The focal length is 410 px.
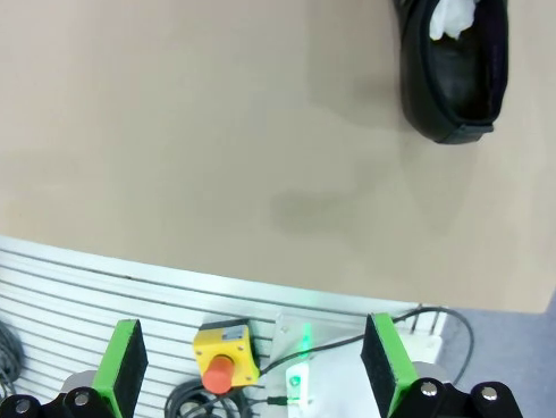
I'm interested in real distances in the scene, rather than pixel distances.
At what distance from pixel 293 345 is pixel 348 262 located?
21.8 centimetres

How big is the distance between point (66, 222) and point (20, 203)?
2.46 inches

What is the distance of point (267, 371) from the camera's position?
0.557m

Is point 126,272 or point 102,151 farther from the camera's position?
point 126,272

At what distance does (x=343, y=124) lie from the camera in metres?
0.350

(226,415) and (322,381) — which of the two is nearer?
(322,381)

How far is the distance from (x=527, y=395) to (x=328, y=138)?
1.762m

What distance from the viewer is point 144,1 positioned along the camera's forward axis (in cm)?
32.8

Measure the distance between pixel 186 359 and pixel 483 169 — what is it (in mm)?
485

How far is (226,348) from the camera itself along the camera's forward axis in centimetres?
51.2

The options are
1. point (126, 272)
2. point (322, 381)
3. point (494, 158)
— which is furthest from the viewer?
point (126, 272)

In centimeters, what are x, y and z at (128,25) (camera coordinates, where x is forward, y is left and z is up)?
(33.4, 13.4, 16.8)

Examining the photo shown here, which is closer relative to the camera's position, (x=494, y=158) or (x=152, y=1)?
(x=152, y=1)

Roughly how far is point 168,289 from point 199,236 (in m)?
0.205

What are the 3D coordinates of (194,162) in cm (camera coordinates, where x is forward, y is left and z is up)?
(36.8, 7.5, 4.2)

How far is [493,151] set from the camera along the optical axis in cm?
34.7

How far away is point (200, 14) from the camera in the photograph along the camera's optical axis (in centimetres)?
33.0

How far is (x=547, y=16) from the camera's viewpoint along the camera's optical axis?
306 millimetres

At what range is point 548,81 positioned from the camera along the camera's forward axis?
0.324 m

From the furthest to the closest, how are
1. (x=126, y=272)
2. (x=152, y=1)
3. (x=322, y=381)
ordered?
(x=126, y=272)
(x=322, y=381)
(x=152, y=1)

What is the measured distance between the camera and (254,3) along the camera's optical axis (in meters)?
0.325

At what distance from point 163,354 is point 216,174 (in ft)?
1.175

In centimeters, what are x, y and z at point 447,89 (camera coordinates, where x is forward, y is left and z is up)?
(26.8, -12.1, 8.4)
